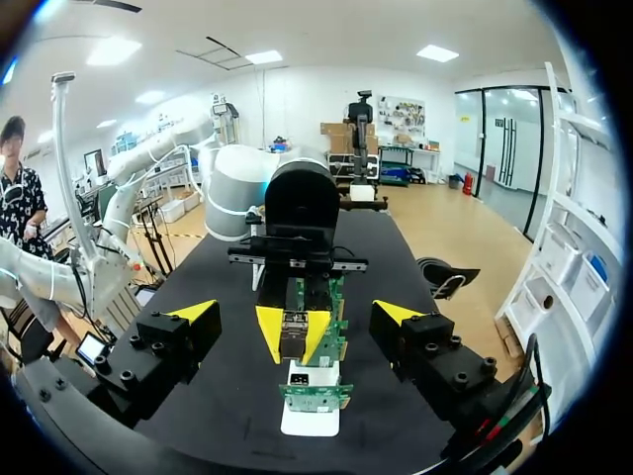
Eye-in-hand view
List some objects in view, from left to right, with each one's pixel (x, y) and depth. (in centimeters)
- white storage bin: [174, 210], 286.9 cm
- white storage bin: [193, 200], 331.8 cm
- cardboard box: [329, 129], 348.8 cm
- white pegboard: [394, 116], 357.5 cm
- cardboard box: [403, 139], 371.9 cm
- black chair: [443, 280], 76.9 cm

